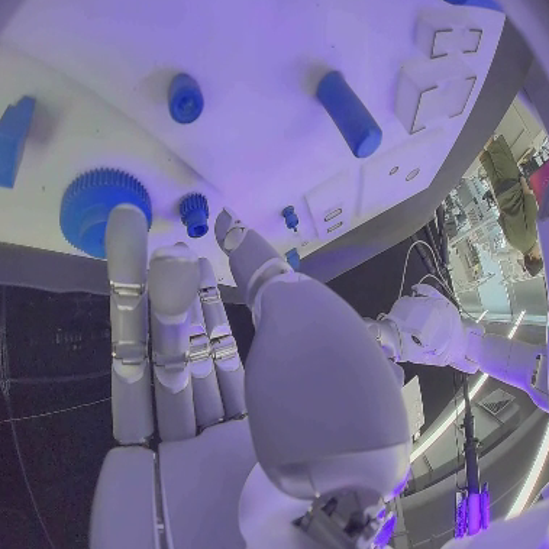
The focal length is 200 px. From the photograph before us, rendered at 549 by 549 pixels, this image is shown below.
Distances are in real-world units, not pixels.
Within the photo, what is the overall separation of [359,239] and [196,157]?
0.39 m

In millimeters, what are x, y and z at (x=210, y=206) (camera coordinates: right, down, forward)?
(-51, -45, 151)

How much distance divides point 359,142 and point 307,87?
0.119 feet

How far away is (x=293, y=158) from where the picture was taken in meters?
0.13

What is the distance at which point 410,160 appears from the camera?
0.19m

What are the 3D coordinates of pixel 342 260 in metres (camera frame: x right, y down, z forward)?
(0.183, -0.033, 0.512)

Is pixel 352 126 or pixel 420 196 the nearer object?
pixel 352 126

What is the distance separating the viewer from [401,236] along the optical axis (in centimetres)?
58.3

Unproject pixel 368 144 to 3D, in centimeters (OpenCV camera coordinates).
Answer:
(4.3, -4.8, 7.8)

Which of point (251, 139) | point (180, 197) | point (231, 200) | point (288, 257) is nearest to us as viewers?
point (251, 139)

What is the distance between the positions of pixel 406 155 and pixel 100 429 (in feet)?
2.94

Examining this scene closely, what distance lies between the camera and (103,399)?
0.45m

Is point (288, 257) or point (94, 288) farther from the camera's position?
point (288, 257)

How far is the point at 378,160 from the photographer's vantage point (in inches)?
6.88

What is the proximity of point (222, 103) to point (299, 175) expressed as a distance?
9.6 cm

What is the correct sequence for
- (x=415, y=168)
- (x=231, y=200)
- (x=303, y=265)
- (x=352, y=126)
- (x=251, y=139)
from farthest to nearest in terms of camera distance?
(x=303, y=265) → (x=415, y=168) → (x=231, y=200) → (x=251, y=139) → (x=352, y=126)

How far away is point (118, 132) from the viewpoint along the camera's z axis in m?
0.07

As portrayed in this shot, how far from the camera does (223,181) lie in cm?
12.2

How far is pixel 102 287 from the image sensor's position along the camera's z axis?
0.544 ft

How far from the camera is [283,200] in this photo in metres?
0.19

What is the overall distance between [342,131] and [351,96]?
1.6 centimetres

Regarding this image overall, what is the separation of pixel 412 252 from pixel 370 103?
2.438ft
